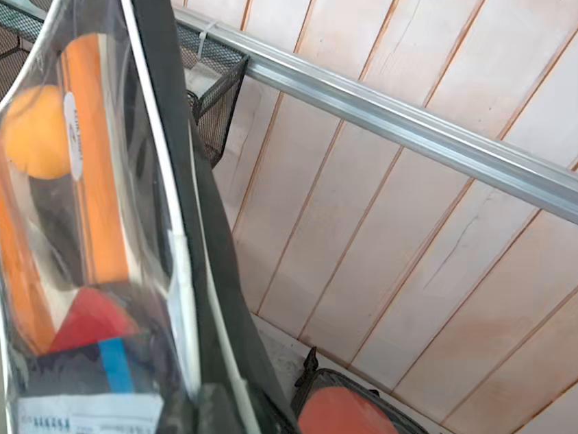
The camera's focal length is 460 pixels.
the spot at pixel (548, 204) depth value	47 cm
the spot at pixel (68, 283) minus the spot at pixel (125, 97) depth	3 cm
excess range of the spot at pixel (305, 115) relative to the spot at pixel (80, 335)	40 cm
camera range to the spot at pixel (427, 415)	73 cm
the spot at pixel (76, 82) depth value	13 cm
the spot at pixel (305, 115)–the spot at pixel (80, 335) distance	43 cm
